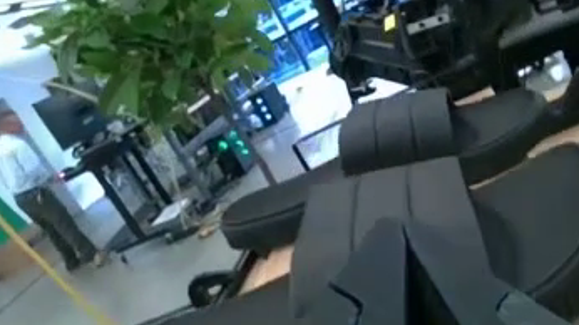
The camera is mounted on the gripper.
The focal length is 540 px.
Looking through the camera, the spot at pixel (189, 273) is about 3298 millimetres away.
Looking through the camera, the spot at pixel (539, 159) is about 229 millimetres away.
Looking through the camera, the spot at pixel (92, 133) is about 4084 millimetres away.
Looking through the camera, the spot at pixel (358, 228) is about 195 millimetres away.
